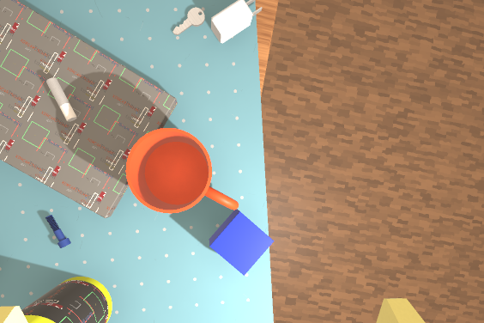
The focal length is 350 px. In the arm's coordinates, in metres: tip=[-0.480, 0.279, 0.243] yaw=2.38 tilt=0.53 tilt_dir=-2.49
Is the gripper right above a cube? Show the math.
Cube: at (239, 241)
Spot straight below the gripper: (205, 214)
Offset right in the picture ≈ 0.035 m
Offset up in the picture ≈ -0.026 m
Picture right, in the arm's axes = (cos(yaw), sin(yaw)) = (cos(2.38), sin(2.38)) = (-0.724, 0.690)
Picture up, in the arm's axes = (-sin(yaw), cos(yaw)) = (-0.690, -0.724)
Move = offset right × picture right + offset up × picture up = 0.035 × (-0.724, 0.690) + (-0.026) × (-0.690, -0.724) = (-0.007, 0.043) m
New position = tip + move = (-0.480, 0.279) + (-0.007, 0.043) = (-0.487, 0.322) m
Length of the move = √((-0.007)² + 0.043²) = 0.044 m
Lined up (within 0.02 m)? 0.044 ≥ 0.02, so no
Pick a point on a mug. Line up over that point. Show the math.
Mug: at (172, 172)
Spot straight below the gripper: (205, 214)
Offset right in the picture ≈ -0.036 m
Offset up in the picture ≈ 0.050 m
Picture right, in the arm's axes = (cos(yaw), sin(yaw)) = (cos(2.38), sin(2.38)) = (-0.724, 0.690)
Picture up, in the arm's axes = (-sin(yaw), cos(yaw)) = (-0.690, -0.724)
Move = offset right × picture right + offset up × picture up = -0.036 × (-0.724, 0.690) + 0.050 × (-0.690, -0.724) = (-0.008, -0.061) m
New position = tip + move = (-0.480, 0.279) + (-0.008, -0.061) = (-0.488, 0.218) m
Length of the move = √((-0.008)² + (-0.061)²) = 0.062 m
Already lined up (within 0.02 m)? 0.062 ≥ 0.02, so no
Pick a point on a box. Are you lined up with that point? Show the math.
Box: at (34, 118)
Spot straight below the gripper: (205, 214)
Offset right in the picture ≈ -0.173 m
Offset up in the picture ≈ 0.107 m
Picture right, in the arm's axes = (cos(yaw), sin(yaw)) = (cos(2.38), sin(2.38)) = (-0.724, 0.690)
Picture up, in the arm's axes = (-sin(yaw), cos(yaw)) = (-0.690, -0.724)
Move = offset right × picture right + offset up × picture up = -0.173 × (-0.724, 0.690) + 0.107 × (-0.690, -0.724) = (0.051, -0.197) m
New position = tip + move = (-0.480, 0.279) + (0.051, -0.197) = (-0.429, 0.082) m
Length of the move = √(0.051² + (-0.197)²) = 0.203 m
Lined up (within 0.02 m)? 0.203 ≥ 0.02, so no
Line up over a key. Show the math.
Key: at (190, 21)
Spot straight below the gripper: (205, 214)
Offset right in the picture ≈ -0.010 m
Offset up in the picture ≈ 0.217 m
Picture right, in the arm's axes = (cos(yaw), sin(yaw)) = (cos(2.38), sin(2.38)) = (-0.724, 0.690)
Picture up, in the arm's axes = (-sin(yaw), cos(yaw)) = (-0.690, -0.724)
Move = offset right × picture right + offset up × picture up = -0.010 × (-0.724, 0.690) + 0.217 × (-0.690, -0.724) = (-0.142, -0.164) m
New position = tip + move = (-0.480, 0.279) + (-0.142, -0.164) = (-0.622, 0.115) m
Length of the move = √((-0.142)² + (-0.164)²) = 0.217 m
Already lined up (within 0.02 m)? 0.217 ≥ 0.02, so no
